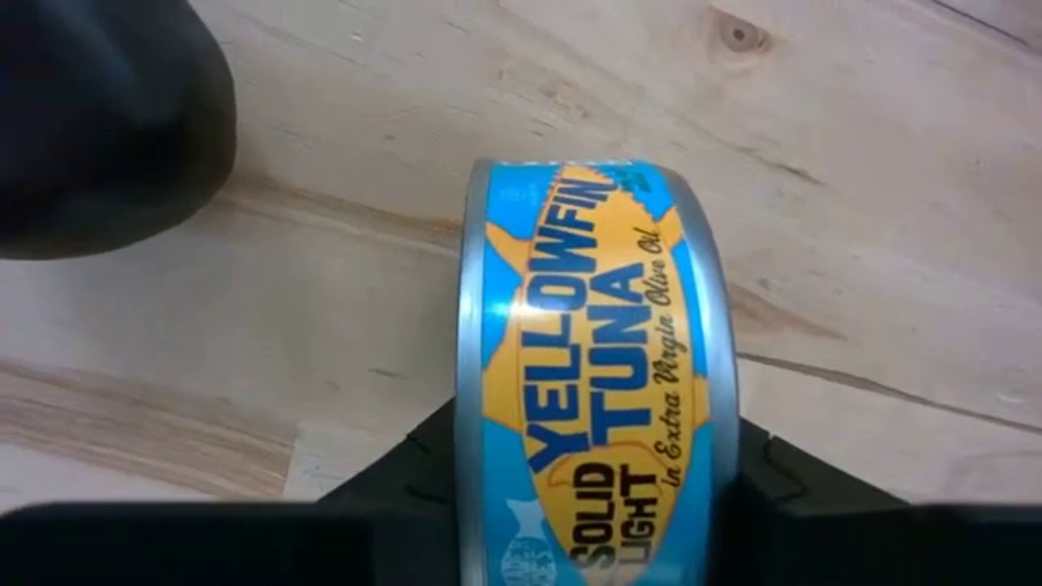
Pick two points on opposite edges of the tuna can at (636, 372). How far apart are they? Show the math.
True span ≈ 3.5 cm
Endpoints: (456, 372), (735, 372)
Apparent span = 735 - 456 = 279 px
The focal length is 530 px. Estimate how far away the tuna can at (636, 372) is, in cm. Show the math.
Distance = focal length · true span / apparent span = 530 · 3.5 / 279 = 6.6 cm
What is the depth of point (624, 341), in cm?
6.7
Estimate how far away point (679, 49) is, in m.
0.14
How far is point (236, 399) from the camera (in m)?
0.14
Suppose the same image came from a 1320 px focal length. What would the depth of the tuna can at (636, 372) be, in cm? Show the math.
Distance = focal length · true span / apparent span = 1320 · 3.5 / 279 = 16.6 cm
